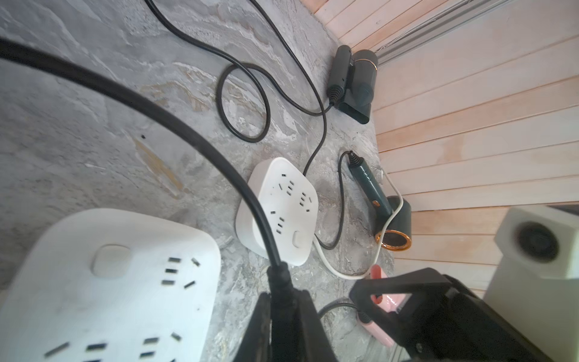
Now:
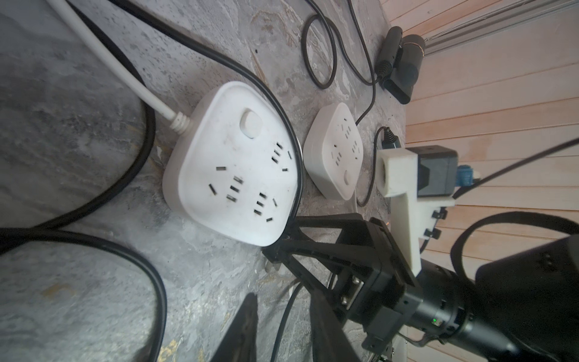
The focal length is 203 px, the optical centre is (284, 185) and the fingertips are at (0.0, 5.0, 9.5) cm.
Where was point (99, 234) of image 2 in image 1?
out of view
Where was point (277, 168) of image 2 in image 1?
[175, 289]
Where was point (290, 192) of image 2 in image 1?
[203, 308]
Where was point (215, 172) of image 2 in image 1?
[46, 361]
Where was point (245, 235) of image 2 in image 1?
out of view
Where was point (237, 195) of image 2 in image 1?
out of view
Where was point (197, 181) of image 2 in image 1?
out of view
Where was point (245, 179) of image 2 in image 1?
[110, 338]
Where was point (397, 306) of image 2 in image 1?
out of view
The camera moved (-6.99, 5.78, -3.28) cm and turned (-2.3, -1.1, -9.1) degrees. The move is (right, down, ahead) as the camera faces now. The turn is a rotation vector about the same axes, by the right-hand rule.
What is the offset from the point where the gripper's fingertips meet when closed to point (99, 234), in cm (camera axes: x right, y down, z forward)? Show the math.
Same point in image 1: out of view, so can't triangulate
Estimated depth: about 10.7 cm
Right of the camera: about -9.8 cm
Down from the camera: about 2.4 cm
From the fingertips = (right, down, depth) - fingertips = (-9.8, 2.4, 10.7) - (0.0, 5.0, 9.5) = (-9.8, -2.6, 1.2) cm
Between the fingers? no
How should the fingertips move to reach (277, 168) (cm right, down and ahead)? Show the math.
Same point in image 1: (175, 289)
Lens distortion: small
Corrected for the turn = (175, 289) rotated by (2.3, 1.1, 9.1) degrees = (168, 260)
Disparity in x = 168 - 277 = -109 px
Pixels from centre = 168 - 284 = -116 px
Depth = (focal length * move right - pixels from centre * move ahead) / disparity = (203 * (-6.99) - (-116) * (-3.28)) / (-109) = (-1418.97 - 380.48) / (-109) = -1799.45 / (-109) = 16.5 cm
Right of the camera = (x - centre x) * depth / focal length = (277 - 284) * 16.5 / 203 = -0.6 cm
Down from the camera = (y - centre y) * depth / focal length = (168 - 185) * 16.5 / 203 = -1.4 cm
From the fingertips = (right, down, depth) - fingertips = (-0.6, -1.4, 16.5) - (0.0, 5.0, 9.5) = (-0.6, -6.4, 7.0) cm
Between the fingers? no
